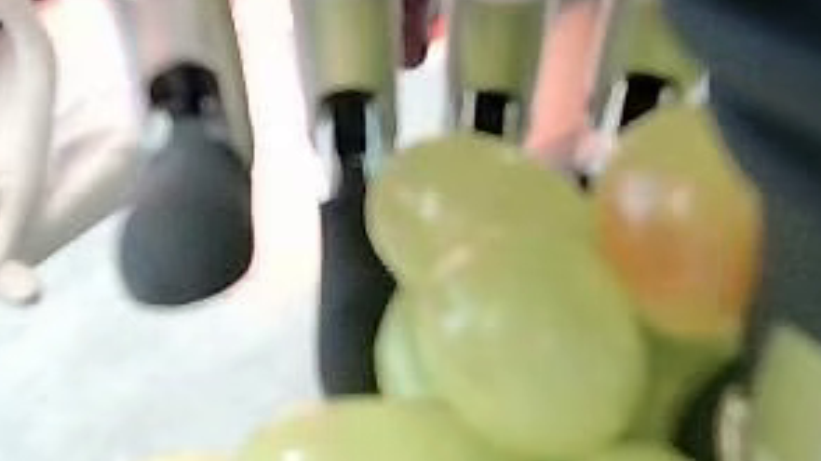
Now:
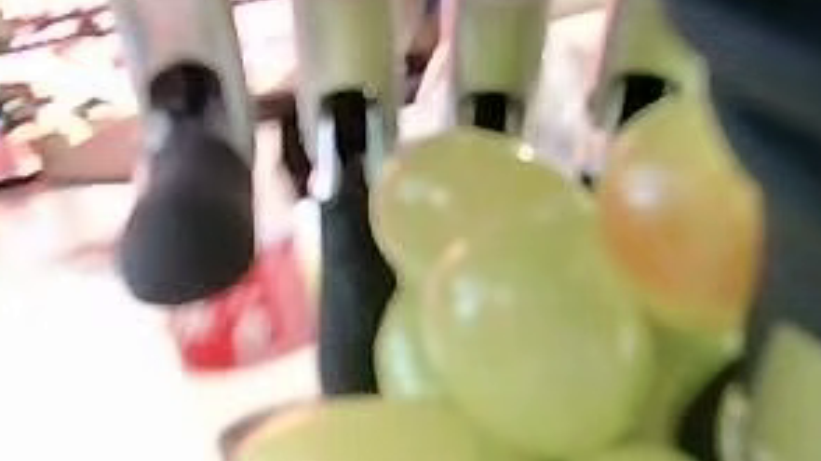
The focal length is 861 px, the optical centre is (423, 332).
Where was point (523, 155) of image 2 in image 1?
moved
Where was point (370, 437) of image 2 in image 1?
moved
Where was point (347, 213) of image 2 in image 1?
on the gripper
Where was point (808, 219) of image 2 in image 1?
on the gripper
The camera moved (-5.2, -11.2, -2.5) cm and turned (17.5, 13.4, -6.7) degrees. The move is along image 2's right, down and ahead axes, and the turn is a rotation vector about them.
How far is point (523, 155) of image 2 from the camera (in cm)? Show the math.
In image 1: it moved, so can't triangulate
Estimated depth ≈ 11.6 cm
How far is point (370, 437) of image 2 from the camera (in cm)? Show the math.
In image 1: it moved, so can't triangulate
Estimated depth ≈ 9.5 cm
